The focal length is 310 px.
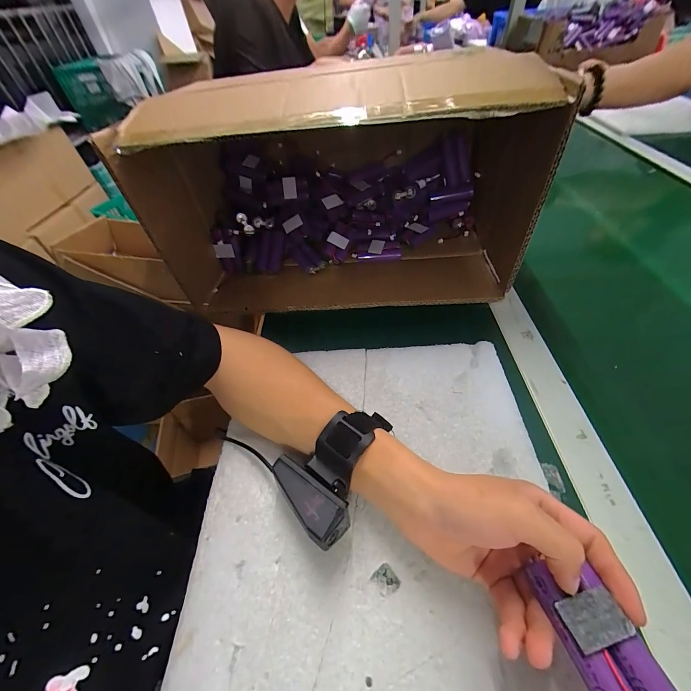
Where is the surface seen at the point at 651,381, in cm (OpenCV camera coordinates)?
(63.0, 7.4, 63.0)

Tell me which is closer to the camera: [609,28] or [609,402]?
[609,402]

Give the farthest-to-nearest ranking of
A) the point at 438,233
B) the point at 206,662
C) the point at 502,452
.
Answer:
the point at 438,233, the point at 502,452, the point at 206,662

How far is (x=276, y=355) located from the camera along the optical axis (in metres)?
0.29

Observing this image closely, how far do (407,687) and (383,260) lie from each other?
43.6cm

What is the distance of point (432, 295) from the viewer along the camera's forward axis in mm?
409

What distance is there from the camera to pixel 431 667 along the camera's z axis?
0.617 ft

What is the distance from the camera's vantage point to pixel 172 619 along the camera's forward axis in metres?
0.22

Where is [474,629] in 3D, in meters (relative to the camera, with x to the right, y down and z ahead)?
(0.083, 0.183, 0.197)

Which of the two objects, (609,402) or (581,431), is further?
(609,402)

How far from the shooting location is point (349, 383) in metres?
0.33

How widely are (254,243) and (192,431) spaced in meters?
0.75

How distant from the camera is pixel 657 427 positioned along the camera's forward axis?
64.3cm

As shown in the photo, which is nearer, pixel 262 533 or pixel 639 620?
pixel 639 620

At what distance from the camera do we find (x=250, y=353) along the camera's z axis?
0.935 ft

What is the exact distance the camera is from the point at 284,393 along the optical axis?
0.26m

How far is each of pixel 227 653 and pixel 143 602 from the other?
0.248 feet

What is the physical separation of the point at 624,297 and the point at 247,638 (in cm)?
79.6

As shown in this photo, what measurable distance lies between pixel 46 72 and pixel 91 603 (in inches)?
112.98

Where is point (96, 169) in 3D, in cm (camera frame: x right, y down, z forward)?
(-137.0, -97.0, 168.7)

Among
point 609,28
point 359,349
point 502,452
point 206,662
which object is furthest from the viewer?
point 609,28

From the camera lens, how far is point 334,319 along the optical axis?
402mm

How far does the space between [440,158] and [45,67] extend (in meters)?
2.67
